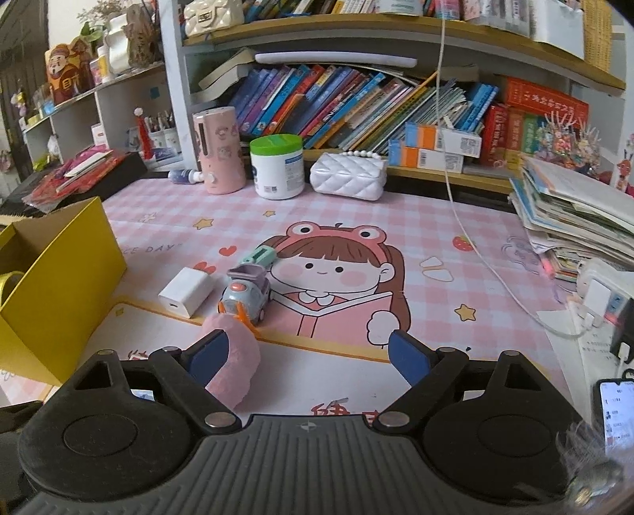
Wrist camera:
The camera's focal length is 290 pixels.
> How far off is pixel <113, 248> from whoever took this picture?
35.1 cm
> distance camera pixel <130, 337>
28.3 cm
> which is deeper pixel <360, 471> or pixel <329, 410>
pixel <329, 410>
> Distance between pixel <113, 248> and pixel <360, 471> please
42.0 cm
